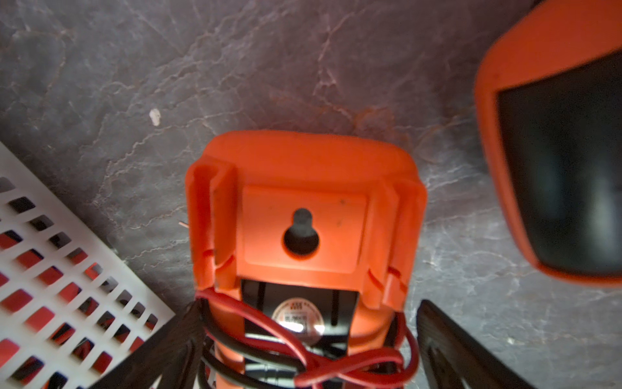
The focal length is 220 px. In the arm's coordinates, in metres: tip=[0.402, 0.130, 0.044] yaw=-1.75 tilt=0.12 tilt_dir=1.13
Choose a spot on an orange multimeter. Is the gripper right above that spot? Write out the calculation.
Orange multimeter: at (264, 246)
Going straight down, the gripper lands at: (308, 314)
Error right in the picture ≈ -0.014 m
Error up in the picture ≈ 0.041 m
Picture right, in the arm's axes = (cos(yaw), sin(yaw)) = (cos(-1.75), sin(-1.75)) = (-0.178, -0.984)
Picture up, in the arm's axes = (-sin(yaw), cos(yaw)) = (0.984, -0.178)
Move = error right × picture right + error up × picture up = -0.014 × (-0.178, -0.984) + 0.041 × (0.984, -0.178) = (0.043, 0.006) m
New position = tip + move = (0.402, 0.130) + (0.043, 0.006) = (0.445, 0.136) m
Length of the move = √(0.043² + 0.006²) = 0.043 m
Lined up (within 0.02 m)? 0.043 ≥ 0.02, so no
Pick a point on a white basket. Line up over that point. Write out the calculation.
White basket: at (96, 281)
Going straight down, the gripper lands at: (308, 314)
Error right in the picture ≈ -0.124 m
Error up in the picture ≈ -0.010 m (measured parallel to the ground, though from here the point appears above the landing spot)
Picture right, in the arm's axes = (cos(yaw), sin(yaw)) = (cos(-1.75), sin(-1.75)) = (-0.178, -0.984)
Picture up, in the arm's axes = (-sin(yaw), cos(yaw)) = (0.984, -0.178)
Move = error right × picture right + error up × picture up = -0.124 × (-0.178, -0.984) + (-0.010) × (0.984, -0.178) = (0.012, 0.124) m
New position = tip + move = (0.402, 0.130) + (0.012, 0.124) = (0.414, 0.254) m
Length of the move = √(0.012² + 0.124²) = 0.125 m
Lined up before the move (within 0.02 m)? 0.125 ≥ 0.02, so no
